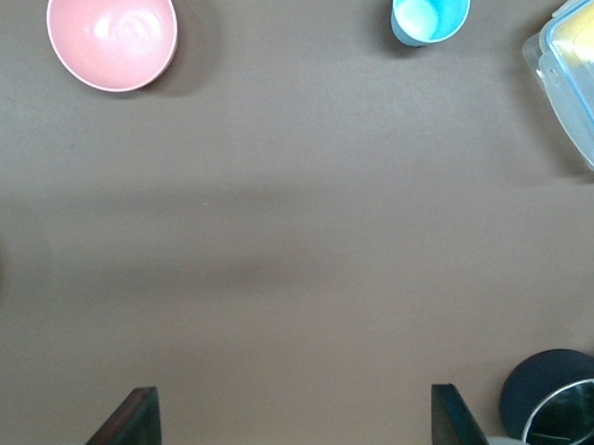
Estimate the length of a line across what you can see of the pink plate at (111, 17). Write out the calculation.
Real size ≈ 13.4 cm
Opposite edges: (47, 23), (176, 23)
Size in pixels = 176 - 47 = 129 px
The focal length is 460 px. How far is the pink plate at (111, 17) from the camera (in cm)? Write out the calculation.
Depth = focal length · real size / size in pixels = 460 · 13.4 / 129 = 47.8 cm
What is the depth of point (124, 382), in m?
0.614
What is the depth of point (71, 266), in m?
0.583
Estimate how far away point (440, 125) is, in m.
0.561
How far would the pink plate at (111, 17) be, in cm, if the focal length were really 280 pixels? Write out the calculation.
Depth = focal length · real size / size in pixels = 280 · 13.4 / 129 = 29.1 cm
